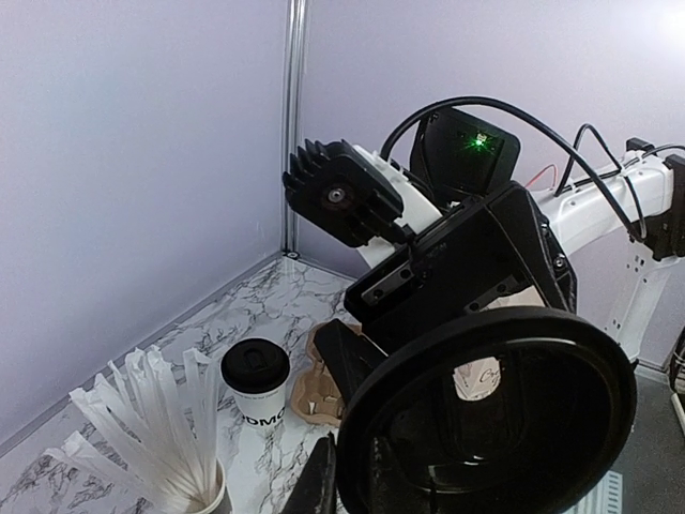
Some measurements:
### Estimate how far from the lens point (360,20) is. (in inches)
25.2 inches.

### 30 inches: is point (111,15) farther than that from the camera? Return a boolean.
False

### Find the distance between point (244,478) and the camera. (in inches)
15.9 inches.

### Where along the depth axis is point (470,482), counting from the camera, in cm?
10.2 centimetres.

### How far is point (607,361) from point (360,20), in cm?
77.7 centimetres.

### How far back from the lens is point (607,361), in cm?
7.8 centimetres.

